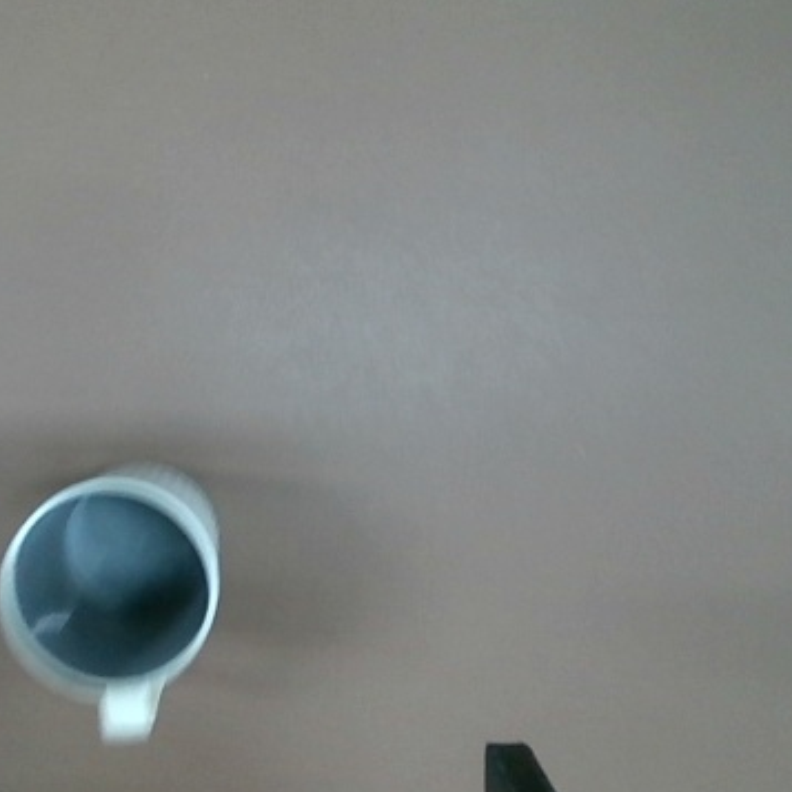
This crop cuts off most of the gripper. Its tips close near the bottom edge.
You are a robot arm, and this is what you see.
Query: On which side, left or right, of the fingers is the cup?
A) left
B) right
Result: A
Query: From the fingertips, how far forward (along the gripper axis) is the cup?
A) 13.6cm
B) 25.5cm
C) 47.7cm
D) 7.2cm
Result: B
